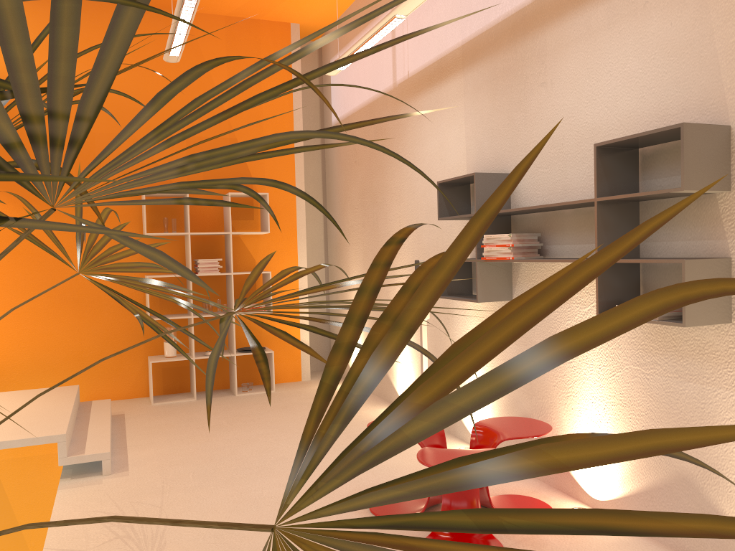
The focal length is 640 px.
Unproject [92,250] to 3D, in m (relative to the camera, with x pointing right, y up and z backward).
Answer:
(-0.92, 0.09, -2.13)

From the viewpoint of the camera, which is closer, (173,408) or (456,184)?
(456,184)

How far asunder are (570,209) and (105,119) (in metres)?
4.67

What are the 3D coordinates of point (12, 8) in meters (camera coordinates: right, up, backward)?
(-0.34, 0.26, -0.61)

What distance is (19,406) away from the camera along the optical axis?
4761 mm

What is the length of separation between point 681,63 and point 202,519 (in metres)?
3.18

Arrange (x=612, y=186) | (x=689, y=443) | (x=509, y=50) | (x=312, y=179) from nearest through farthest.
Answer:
1. (x=689, y=443)
2. (x=612, y=186)
3. (x=509, y=50)
4. (x=312, y=179)

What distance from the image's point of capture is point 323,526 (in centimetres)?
64

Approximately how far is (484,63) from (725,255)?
2.16 m

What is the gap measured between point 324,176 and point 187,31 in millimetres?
3569

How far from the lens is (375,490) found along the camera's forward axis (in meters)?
0.66

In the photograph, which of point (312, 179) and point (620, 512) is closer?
point (620, 512)

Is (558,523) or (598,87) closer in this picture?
(558,523)

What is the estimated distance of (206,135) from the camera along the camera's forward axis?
649cm

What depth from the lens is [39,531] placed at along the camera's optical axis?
6009 mm

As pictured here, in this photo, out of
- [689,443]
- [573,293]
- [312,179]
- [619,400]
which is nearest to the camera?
[689,443]

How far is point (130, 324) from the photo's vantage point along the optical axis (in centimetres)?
626

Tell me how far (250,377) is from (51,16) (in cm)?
627

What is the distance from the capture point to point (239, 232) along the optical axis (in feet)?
20.5

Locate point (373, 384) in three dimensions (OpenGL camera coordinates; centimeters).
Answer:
(1, -12, -69)

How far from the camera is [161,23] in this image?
248 inches

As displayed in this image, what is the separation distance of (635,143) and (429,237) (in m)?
2.27

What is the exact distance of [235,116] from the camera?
660 cm
